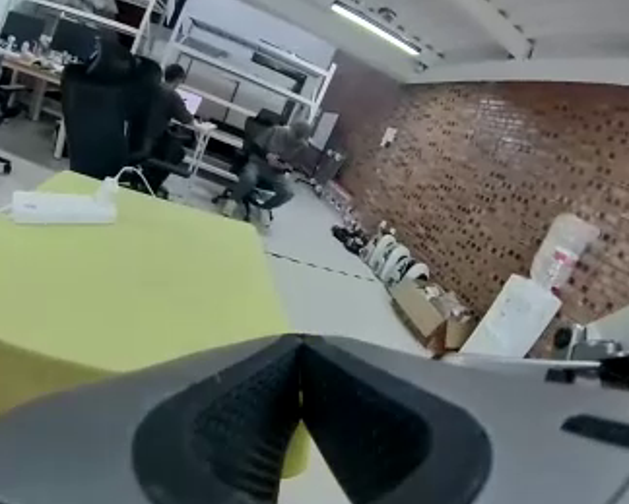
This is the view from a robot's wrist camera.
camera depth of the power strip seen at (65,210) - 0.474 metres
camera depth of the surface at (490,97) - 2.555 metres
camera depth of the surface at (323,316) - 2.079 metres
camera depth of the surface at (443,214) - 2.914 metres
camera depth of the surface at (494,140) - 2.459 metres
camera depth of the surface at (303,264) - 2.636 metres
